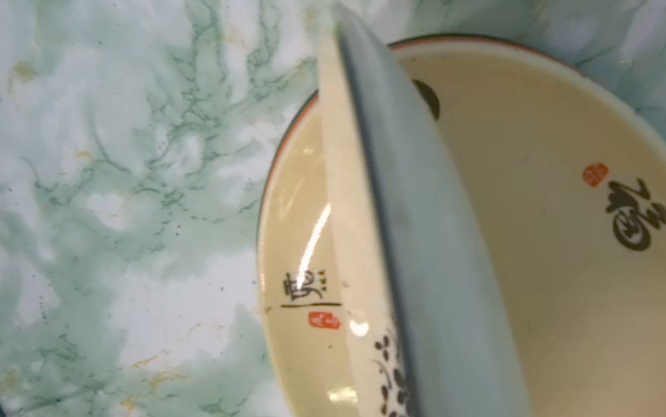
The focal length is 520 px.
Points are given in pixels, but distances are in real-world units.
Give me the direct distance from the point at column 577, row 253 to the point at column 192, row 273.
Answer:
17.4 centimeters
Give me the direct distance from the point at column 586, row 319 to the point at column 158, row 137.
Answer:
18.4 centimeters
Give me the direct distance from the point at column 298, row 117 to the point at column 605, row 177.
Answer:
9.2 centimeters
Quick one: how much further out is the point at column 298, row 117 than the point at column 605, row 177?
Answer:
5.0 centimeters
From this vantage point, how far off is the point at column 577, row 253?
Answer:
12.8 centimeters
Depth to the point at column 586, row 319, please.
Answer:
13.1 centimeters
